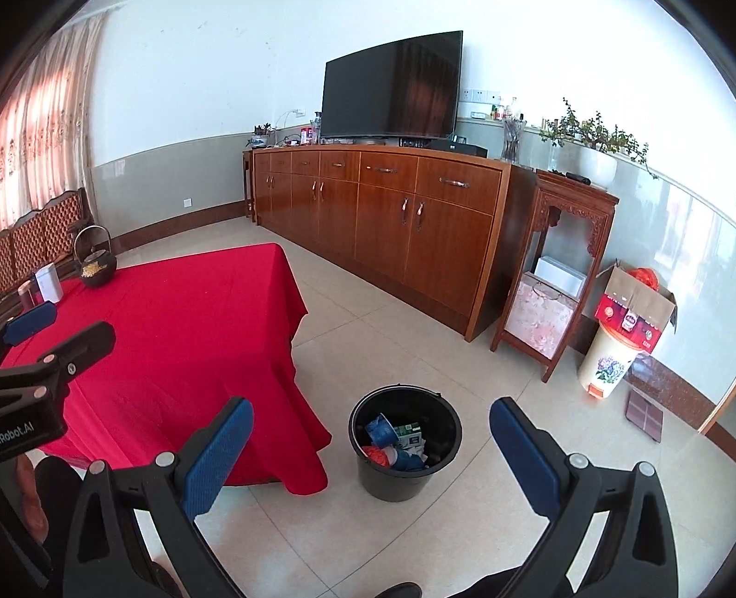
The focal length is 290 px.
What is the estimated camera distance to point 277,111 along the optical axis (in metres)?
2.486

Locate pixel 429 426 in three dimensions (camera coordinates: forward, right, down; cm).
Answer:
(65.8, 15.6, 32.2)

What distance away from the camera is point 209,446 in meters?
0.071

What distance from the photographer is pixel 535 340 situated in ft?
3.275

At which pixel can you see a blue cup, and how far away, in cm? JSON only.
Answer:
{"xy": [381, 430], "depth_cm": 59.0}

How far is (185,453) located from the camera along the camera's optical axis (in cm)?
6.5

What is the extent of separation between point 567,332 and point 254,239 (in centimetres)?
230.8

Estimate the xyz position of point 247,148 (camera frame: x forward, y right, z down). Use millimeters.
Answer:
(2604, -1324, -1672)

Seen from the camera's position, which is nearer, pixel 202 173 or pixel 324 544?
pixel 324 544

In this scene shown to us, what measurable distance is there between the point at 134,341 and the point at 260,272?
34.7 centimetres

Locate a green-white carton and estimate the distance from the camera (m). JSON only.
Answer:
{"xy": [408, 435], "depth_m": 0.645}

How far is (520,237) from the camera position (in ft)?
3.775

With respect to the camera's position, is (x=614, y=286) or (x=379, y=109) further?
(x=379, y=109)

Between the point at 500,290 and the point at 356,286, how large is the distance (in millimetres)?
780

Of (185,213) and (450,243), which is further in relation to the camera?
(185,213)

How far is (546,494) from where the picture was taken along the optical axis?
2.22 inches

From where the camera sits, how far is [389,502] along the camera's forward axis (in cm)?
59.0

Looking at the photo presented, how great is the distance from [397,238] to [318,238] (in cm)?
72.5

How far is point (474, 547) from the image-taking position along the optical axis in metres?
0.458
